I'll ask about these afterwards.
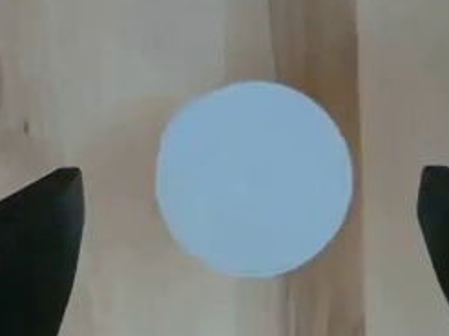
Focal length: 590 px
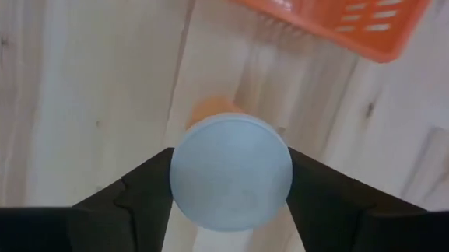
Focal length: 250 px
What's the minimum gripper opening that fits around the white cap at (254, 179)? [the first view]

I'd estimate 4.4cm.

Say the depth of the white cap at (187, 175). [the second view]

Its depth is about 8.9cm.

